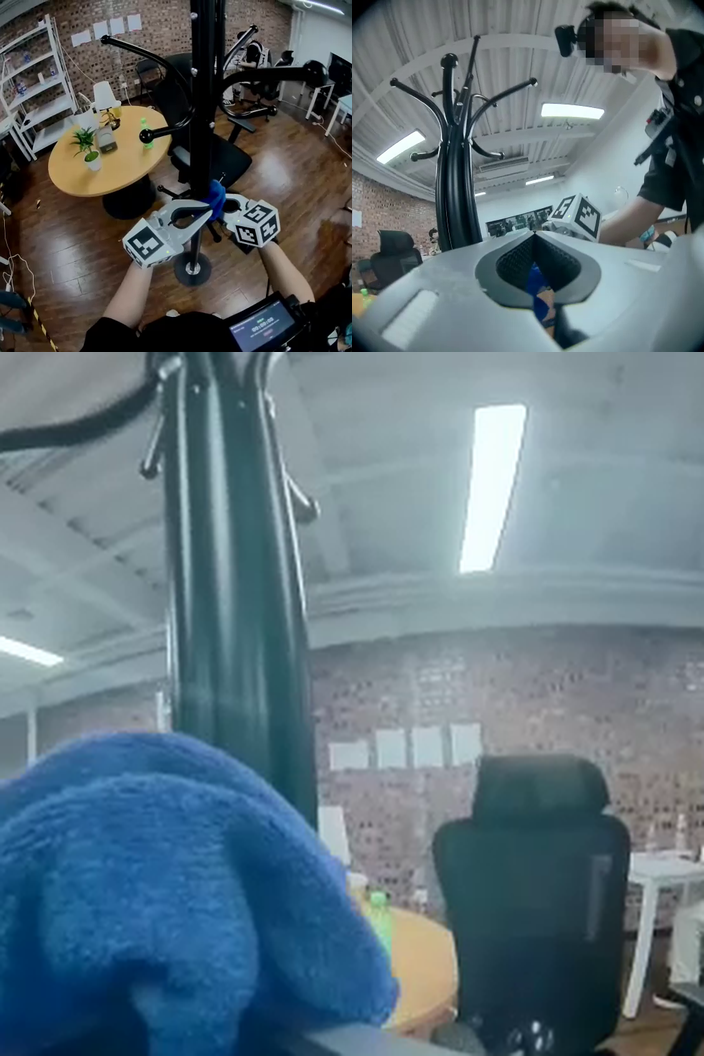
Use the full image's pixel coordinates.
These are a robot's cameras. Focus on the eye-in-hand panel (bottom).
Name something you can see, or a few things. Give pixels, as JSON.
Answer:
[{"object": "cloth", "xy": [140, 902]}, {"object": "pole", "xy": [234, 599]}]

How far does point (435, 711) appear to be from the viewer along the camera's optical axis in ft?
10.441

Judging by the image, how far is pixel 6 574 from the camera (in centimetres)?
218.7

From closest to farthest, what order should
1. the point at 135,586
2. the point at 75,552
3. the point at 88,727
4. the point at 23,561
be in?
the point at 23,561 < the point at 75,552 < the point at 135,586 < the point at 88,727

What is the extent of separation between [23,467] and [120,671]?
232.7 centimetres

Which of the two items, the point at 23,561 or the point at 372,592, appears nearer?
the point at 23,561

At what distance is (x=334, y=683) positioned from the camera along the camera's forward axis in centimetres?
329.4

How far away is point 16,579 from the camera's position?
89.68 inches

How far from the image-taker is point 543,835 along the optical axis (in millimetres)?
928

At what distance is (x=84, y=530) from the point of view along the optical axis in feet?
7.074

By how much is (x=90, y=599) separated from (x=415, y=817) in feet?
9.634

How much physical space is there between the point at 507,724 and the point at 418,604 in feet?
3.709

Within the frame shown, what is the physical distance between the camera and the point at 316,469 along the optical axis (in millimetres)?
1942

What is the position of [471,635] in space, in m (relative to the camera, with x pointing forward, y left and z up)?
(3.290, -0.947, 0.548)

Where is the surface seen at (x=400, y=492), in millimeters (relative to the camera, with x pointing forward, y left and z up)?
(2559, -369, 1341)

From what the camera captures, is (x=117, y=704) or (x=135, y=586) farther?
(x=117, y=704)

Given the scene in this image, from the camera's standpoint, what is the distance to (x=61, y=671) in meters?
3.431

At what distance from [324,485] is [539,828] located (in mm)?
1740
